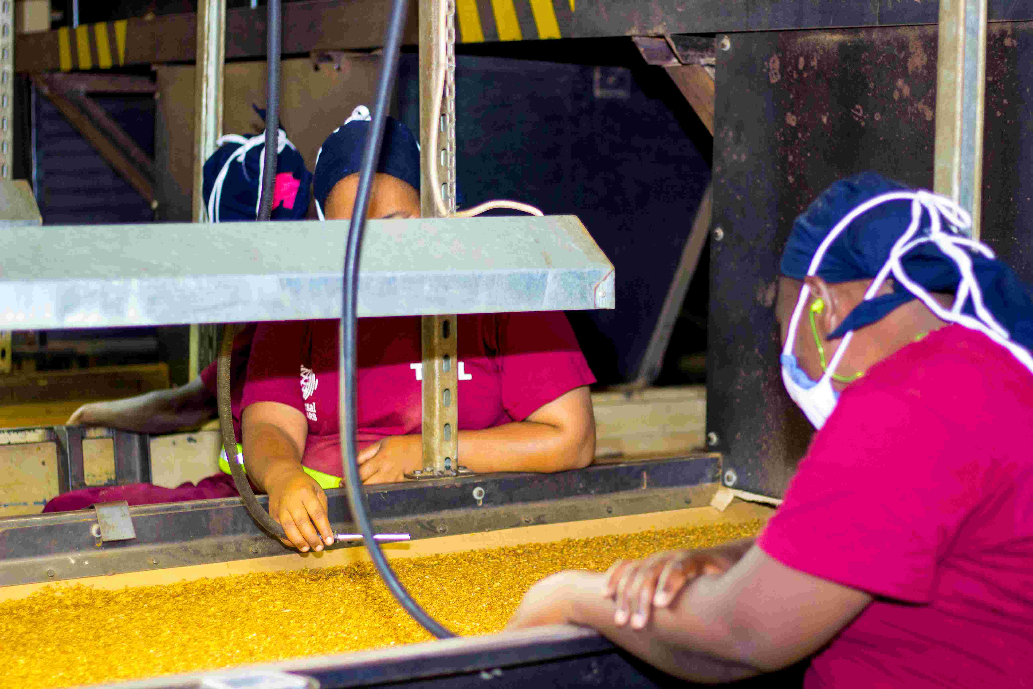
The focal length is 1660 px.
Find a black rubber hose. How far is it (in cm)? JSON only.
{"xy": [229, 433], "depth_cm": 278.7}
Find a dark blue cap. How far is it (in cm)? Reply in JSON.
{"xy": [249, 178], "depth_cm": 341.7}
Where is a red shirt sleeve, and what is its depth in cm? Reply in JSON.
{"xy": [878, 497], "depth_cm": 196.6}
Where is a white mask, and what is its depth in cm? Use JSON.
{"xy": [802, 382], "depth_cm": 216.7}
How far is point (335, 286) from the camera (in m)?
2.137
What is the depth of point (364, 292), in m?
2.156
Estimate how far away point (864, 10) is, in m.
3.150
